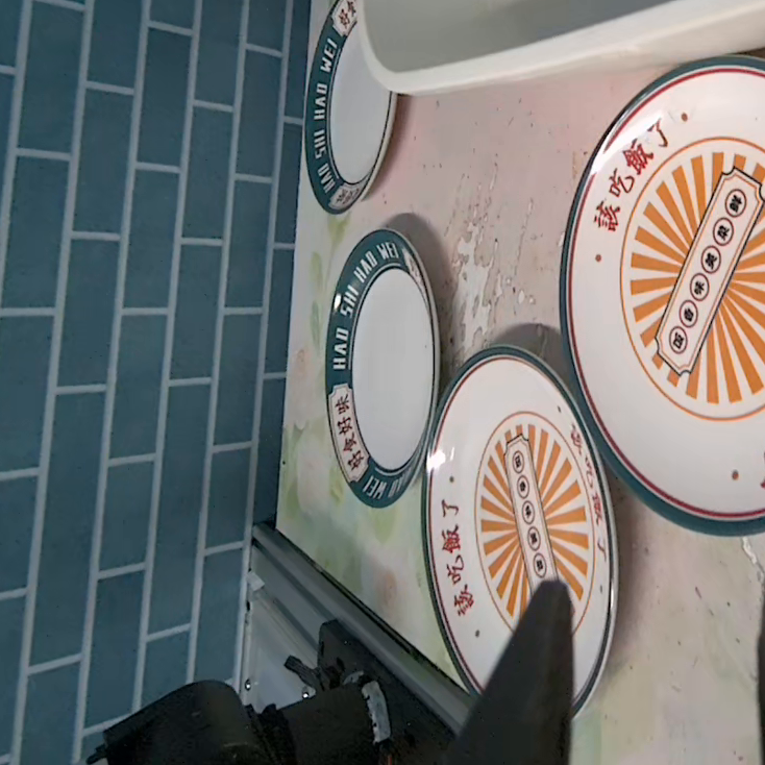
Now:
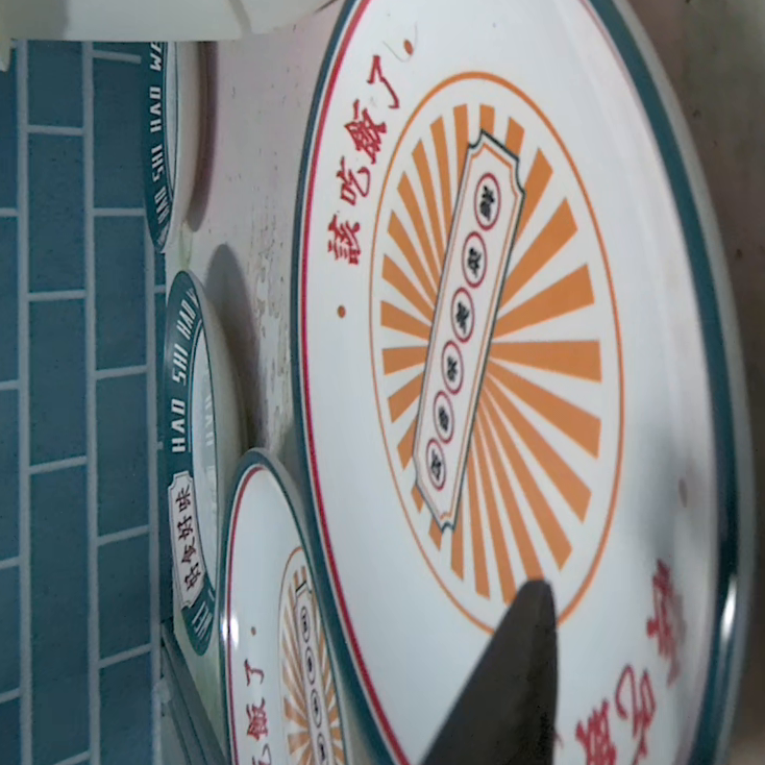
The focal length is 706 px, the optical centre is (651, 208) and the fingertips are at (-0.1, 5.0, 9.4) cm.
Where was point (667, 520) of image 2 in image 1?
out of view
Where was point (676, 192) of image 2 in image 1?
out of view
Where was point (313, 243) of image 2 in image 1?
[584, 216]
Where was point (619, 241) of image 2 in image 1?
out of view
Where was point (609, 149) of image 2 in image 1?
out of view
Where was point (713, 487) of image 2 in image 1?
out of view
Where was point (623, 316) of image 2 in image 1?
out of view
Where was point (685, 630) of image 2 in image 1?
out of view
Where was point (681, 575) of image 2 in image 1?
out of view
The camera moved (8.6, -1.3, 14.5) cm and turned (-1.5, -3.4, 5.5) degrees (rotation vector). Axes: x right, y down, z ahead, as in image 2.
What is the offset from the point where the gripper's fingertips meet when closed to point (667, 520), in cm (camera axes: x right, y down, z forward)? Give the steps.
In image 1: out of view, so can't triangulate
Depth: about 10.1 cm
Right of the camera: about 0.2 cm
Down from the camera: about 4.2 cm
From the fingertips = (right, down, depth) - fingertips = (0.2, 4.2, 10.1) - (-0.1, 5.0, 9.4) = (0.3, -0.8, 0.7) cm
Between the fingers? maybe
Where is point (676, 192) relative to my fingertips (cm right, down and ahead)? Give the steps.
In image 1: out of view, so can't triangulate
Depth: about 8.3 cm
Right of the camera = (x - centre x) * depth / focal length = (676 - 651) * 8.3 / 706 = 0.3 cm
Down from the camera = (y - centre y) * depth / focal length = (192 - 208) * 8.3 / 706 = -0.2 cm
From the fingertips = (right, down, depth) - fingertips = (0.3, -0.2, 8.3) - (-0.1, 5.0, 9.4) = (0.4, -5.2, -1.1) cm
Between the fingers? no
